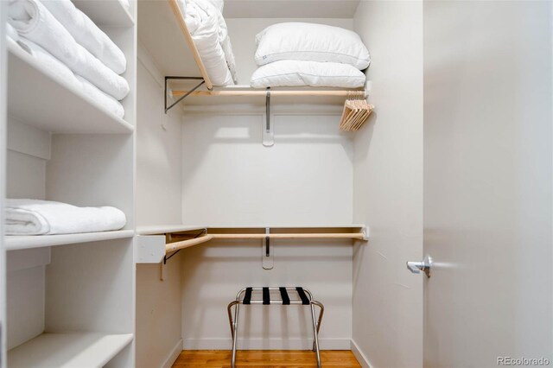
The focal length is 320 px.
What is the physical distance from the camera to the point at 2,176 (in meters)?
0.45

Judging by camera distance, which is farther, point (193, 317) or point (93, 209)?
point (193, 317)

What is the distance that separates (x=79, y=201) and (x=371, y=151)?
5.09 feet

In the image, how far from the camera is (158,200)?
1.90 meters

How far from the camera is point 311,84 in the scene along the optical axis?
6.59ft

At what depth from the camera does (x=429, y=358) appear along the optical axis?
3.12ft

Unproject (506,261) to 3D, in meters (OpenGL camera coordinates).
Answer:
(0.44, -0.15, -0.61)

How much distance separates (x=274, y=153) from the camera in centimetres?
243

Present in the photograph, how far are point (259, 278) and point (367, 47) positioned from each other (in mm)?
1766

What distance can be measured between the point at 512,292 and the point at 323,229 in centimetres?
179

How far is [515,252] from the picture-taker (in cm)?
59

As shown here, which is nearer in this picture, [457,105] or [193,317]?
[457,105]

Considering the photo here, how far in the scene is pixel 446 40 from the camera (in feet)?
2.77

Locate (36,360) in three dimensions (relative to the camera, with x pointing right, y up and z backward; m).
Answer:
(-0.58, -0.43, -0.79)

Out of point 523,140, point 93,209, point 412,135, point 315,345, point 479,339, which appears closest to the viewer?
point 523,140

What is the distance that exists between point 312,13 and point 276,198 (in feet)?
4.56

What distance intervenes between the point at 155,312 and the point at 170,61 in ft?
4.61

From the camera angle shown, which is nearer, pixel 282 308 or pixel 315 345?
pixel 315 345

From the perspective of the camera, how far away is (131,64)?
40.1 inches

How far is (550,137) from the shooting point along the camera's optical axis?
0.52m

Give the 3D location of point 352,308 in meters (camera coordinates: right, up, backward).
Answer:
(0.56, -0.93, -2.41)

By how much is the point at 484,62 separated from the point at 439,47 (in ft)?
0.78

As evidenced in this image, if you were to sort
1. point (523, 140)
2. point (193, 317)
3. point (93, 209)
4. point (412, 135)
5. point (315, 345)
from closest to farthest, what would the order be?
point (523, 140) < point (93, 209) < point (412, 135) < point (315, 345) < point (193, 317)
